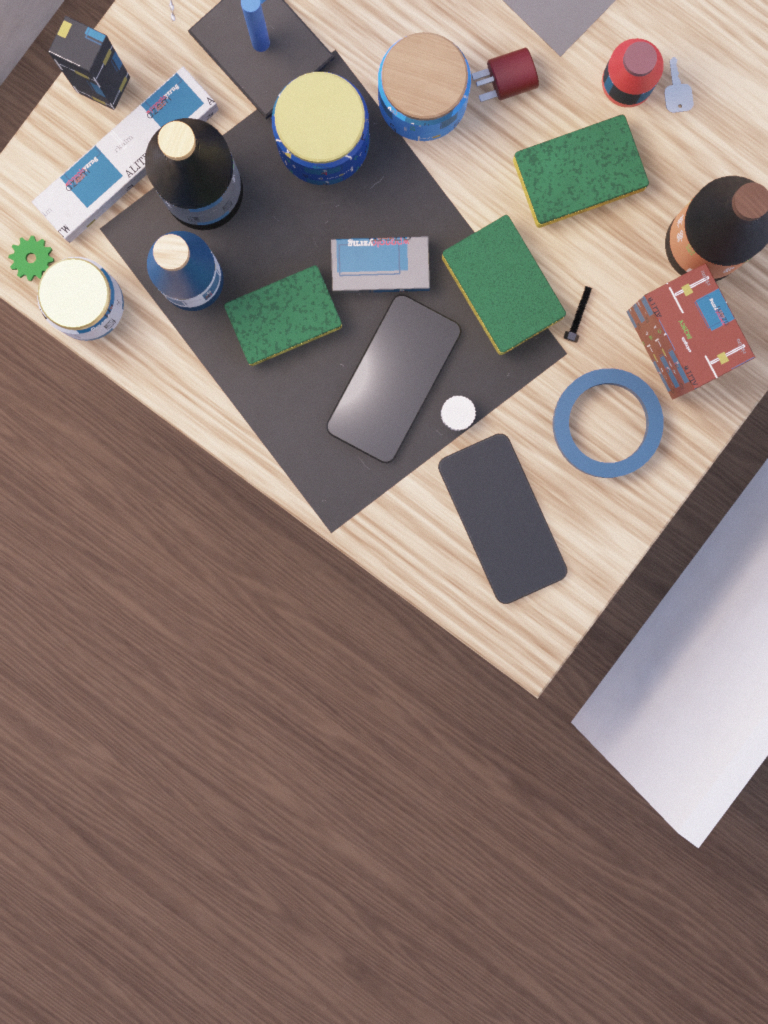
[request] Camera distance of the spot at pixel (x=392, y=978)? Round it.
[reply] approx. 2.9 m
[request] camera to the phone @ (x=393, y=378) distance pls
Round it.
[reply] approx. 2.3 m
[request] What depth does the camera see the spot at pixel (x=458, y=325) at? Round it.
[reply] approx. 2.3 m
